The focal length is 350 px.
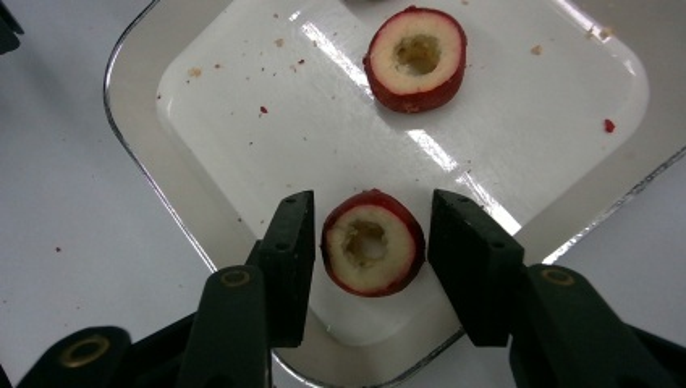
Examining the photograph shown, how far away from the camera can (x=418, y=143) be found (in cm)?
11.7

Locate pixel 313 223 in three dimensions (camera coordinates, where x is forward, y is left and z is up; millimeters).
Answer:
(95, 8, -8)

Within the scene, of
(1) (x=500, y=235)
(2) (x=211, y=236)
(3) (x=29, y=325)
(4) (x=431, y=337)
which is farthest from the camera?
(3) (x=29, y=325)

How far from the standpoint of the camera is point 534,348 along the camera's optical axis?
57mm

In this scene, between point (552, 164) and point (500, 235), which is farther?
point (552, 164)

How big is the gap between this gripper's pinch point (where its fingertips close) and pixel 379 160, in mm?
19

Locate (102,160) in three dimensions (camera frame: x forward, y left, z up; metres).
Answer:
(0.147, 0.101, 0.014)

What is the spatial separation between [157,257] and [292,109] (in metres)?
0.078

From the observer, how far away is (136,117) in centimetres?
13.2

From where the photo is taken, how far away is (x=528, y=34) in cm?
11.3

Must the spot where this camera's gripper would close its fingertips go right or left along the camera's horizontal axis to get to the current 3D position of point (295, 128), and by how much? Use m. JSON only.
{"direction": "left", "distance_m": 0.026}

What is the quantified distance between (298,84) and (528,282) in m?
0.099

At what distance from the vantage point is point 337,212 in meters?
0.101

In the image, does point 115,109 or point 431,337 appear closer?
point 431,337

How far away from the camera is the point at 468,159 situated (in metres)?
0.113

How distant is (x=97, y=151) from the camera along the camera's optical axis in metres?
0.148

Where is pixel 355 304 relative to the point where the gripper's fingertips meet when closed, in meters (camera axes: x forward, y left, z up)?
(0.004, 0.005, -0.030)

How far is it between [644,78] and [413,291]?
9.5 cm

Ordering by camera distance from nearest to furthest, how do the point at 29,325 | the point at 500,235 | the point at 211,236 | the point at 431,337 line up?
the point at 500,235, the point at 431,337, the point at 211,236, the point at 29,325

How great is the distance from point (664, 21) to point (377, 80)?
0.079 m

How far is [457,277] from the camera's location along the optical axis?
7.8cm

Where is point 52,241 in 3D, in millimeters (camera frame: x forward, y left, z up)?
(148, 123, -20)

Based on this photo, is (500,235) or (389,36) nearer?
(500,235)

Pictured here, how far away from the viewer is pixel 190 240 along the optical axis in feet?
0.442

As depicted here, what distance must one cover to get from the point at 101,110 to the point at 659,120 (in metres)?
0.200

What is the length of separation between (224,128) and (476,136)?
0.091m

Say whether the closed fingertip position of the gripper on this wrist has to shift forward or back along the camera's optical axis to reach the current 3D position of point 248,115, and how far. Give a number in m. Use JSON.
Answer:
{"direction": "forward", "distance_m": 0.019}
